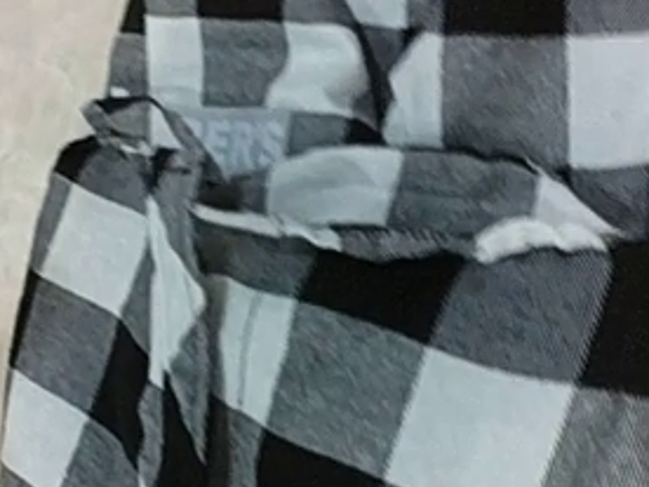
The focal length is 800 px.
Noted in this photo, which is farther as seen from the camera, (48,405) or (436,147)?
(48,405)

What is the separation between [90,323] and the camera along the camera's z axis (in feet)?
0.956

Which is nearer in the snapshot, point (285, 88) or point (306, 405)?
point (306, 405)

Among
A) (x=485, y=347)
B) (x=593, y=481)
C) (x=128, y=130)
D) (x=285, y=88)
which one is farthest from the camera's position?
(x=128, y=130)

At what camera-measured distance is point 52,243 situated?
300 mm

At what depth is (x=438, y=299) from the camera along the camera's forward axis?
0.210 meters

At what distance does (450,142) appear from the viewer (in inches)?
9.13

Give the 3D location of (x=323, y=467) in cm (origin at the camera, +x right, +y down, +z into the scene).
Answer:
(0.0, 6.1, 21.3)

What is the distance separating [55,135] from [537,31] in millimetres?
222

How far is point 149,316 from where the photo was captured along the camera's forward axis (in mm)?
279

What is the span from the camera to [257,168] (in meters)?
0.250

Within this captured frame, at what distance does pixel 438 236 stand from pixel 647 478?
84 mm

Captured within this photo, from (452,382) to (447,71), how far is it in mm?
90

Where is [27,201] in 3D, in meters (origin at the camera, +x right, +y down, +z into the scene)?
(-0.137, -0.020, 0.354)

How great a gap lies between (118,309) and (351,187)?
11.0 cm

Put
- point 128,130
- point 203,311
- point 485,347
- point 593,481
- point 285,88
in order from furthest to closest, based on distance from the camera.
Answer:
point 128,130, point 285,88, point 203,311, point 485,347, point 593,481

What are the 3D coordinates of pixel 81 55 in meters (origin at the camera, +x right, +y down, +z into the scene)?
(-0.109, -0.086, 0.346)

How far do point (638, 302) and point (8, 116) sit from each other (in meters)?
0.303

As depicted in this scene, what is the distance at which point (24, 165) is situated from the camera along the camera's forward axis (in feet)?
1.173

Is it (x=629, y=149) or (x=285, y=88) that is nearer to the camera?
(x=629, y=149)

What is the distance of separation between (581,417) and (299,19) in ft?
0.498

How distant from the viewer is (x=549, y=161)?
0.231 metres

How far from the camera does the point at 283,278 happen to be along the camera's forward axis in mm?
225
